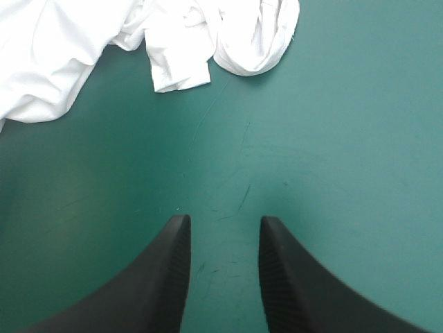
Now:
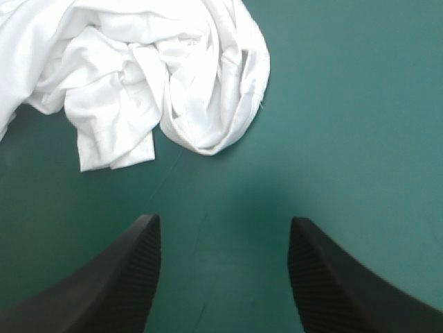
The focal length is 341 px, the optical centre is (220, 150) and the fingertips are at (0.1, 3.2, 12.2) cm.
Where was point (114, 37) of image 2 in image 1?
out of view
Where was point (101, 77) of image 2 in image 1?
[171, 19]
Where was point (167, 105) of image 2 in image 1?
[221, 38]
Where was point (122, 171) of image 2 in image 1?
[185, 92]
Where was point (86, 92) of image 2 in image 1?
[160, 30]
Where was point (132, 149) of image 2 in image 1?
[193, 74]
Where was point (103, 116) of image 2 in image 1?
[172, 49]
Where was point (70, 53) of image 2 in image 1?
[150, 1]
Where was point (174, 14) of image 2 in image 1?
out of view
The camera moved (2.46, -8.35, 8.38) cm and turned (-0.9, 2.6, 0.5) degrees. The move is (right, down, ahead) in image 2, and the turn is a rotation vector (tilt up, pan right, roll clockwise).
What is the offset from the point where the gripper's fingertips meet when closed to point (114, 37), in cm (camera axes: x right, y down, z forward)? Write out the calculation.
Same point in image 1: out of view, so can't triangulate
Estimated depth ≈ 27.9 cm
Right of the camera ≈ -8.6 cm
Down from the camera ≈ -9.1 cm
Offset = (right, down, depth) - fingertips = (-8.6, -9.1, 27.9) - (0.1, 3.2, 12.2) = (-8.7, -12.3, 15.7) cm
Between the fingers? no
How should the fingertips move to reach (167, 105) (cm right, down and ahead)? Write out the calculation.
Same point in image 1: (221, 38)
Lens distortion: small
Corrected for the turn = (221, 38) rotated by (0.9, -2.6, -0.5) degrees = (204, 32)
Disparity in y = 32 - 105 = -73 px
Pixels from centre = 32 - 150 = -118 px
Depth = (focal length × move down - pixels from centre × move ahead) / disparity = (341 × (-8.35) - (-118) × 8.38) / (-73) = (-2847.35 - (-988.84)) / (-73) = -1858.51 / (-73) = 25.5 cm
Right of the camera = (x - centre x) × depth / focal length = (167 - 220) × 25.5 / 341 = -4.0 cm
Down from the camera = (y - centre y) × depth / focal length = (105 - 150) × 25.5 / 341 = -3.4 cm
Offset = (right, down, depth) - fingertips = (-4.0, -3.4, 25.5) - (0.1, 3.2, 12.2) = (-4.1, -6.6, 13.3) cm
Between the fingers? no
